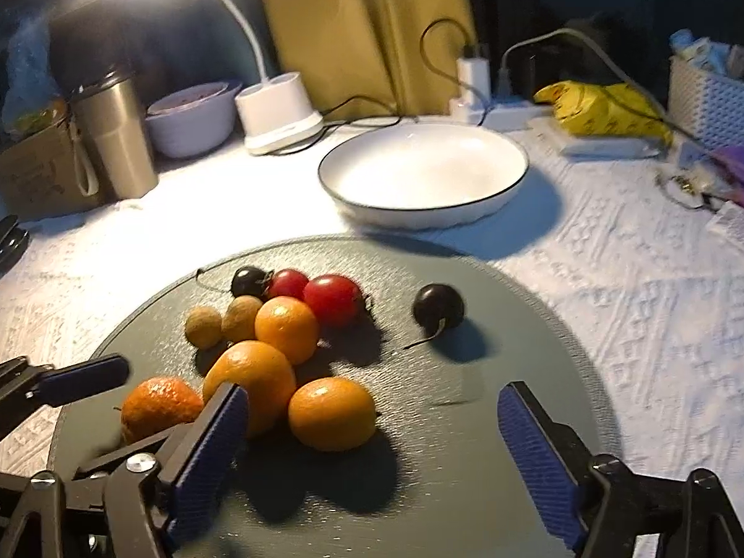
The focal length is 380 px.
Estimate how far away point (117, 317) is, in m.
0.25
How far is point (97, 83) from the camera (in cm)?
29.6
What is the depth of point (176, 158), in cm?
46.0
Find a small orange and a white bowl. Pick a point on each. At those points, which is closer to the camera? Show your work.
Small orange: pixel (286, 322), depth ~ 18.2 cm
White bowl: pixel (406, 175), depth ~ 33.7 cm
Comparison: 18.2 < 33.7
Answer: small orange
